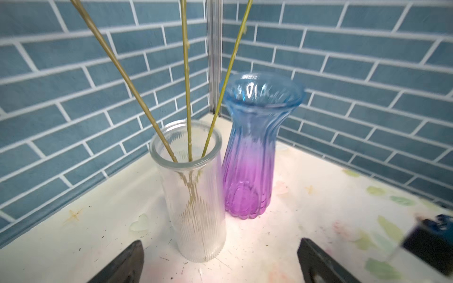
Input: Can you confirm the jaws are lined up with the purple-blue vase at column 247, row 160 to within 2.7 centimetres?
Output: No
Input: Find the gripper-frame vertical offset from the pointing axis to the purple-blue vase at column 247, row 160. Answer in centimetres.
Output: Down by 3.2 centimetres
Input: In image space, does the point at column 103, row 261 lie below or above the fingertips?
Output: Below
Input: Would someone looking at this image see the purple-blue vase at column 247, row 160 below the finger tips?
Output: No
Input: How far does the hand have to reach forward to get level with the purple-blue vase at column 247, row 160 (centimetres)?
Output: Approx. 14.5 centimetres
